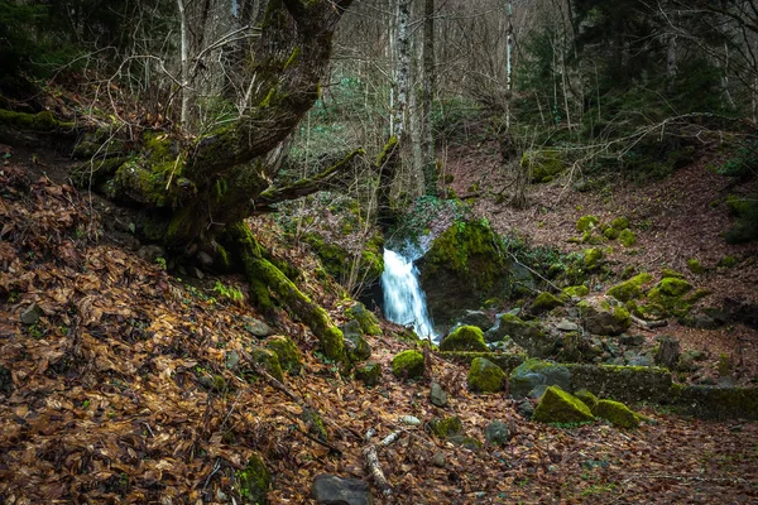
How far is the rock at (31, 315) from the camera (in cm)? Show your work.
Endpoints: (21, 323), (40, 307)
Real size ~ 19.4 cm
Size in the image = sqrt((40 - 21)**2 + (323 - 307)**2) = 25 px
Focal length ~ 490 px
Depth = focal length * real size / size in the image = 490 * 19.4 / 25 = 380.2 cm
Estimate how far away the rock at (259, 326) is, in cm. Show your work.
Endpoints: (243, 318), (272, 332)
Real size ~ 38.7 cm
Size in the image = sqrt((272 - 243)**2 + (332 - 318)**2) = 32 px
Depth = focal length * real size / size in the image = 490 * 38.7 / 32 = 592.6 cm
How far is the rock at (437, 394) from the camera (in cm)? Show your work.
Endpoints: (438, 383), (438, 406)
Real size ~ 30.7 cm
Size in the image = 406 - 383 = 23 px
Depth = focal length * real size / size in the image = 490 * 30.7 / 23 = 654.0 cm
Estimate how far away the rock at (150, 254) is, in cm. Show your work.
Endpoints: (138, 248), (163, 256)
Real size ~ 28.7 cm
Size in the image = sqrt((163 - 138)**2 + (256 - 248)**2) = 26 px
Depth = focal length * real size / size in the image = 490 * 28.7 / 26 = 540.9 cm
